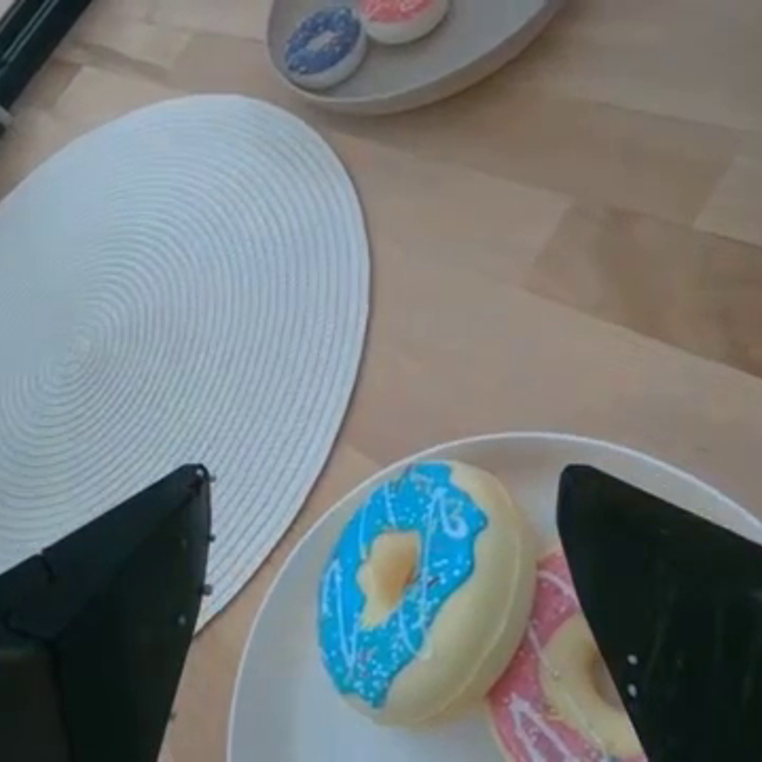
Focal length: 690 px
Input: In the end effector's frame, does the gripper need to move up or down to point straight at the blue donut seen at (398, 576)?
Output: You'd move down.
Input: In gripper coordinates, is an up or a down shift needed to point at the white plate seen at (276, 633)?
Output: Move the gripper down.
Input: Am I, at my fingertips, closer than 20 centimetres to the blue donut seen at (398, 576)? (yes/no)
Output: Yes
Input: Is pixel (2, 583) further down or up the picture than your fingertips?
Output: Pixel (2, 583) is further down in the picture.
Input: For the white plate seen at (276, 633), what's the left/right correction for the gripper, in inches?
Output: Should be 1.4 inches left.
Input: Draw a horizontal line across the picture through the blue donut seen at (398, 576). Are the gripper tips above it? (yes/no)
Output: Yes.
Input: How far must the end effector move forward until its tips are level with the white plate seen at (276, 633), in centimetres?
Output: 11.3 centimetres along the approach axis.
